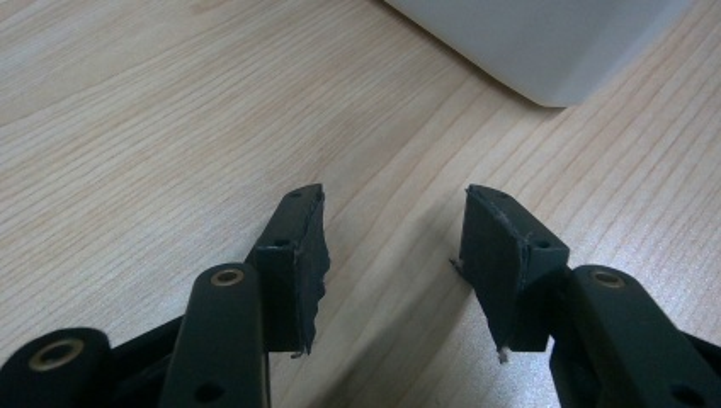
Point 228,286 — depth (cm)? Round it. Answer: It's 7 centimetres away.
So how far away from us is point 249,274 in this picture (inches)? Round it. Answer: Maybe 3 inches.
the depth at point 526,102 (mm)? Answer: Maybe 132 millimetres.
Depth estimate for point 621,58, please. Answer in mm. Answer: Looks like 102 millimetres.
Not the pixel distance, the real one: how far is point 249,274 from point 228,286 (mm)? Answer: Around 4 millimetres.
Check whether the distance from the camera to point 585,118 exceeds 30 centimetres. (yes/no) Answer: No
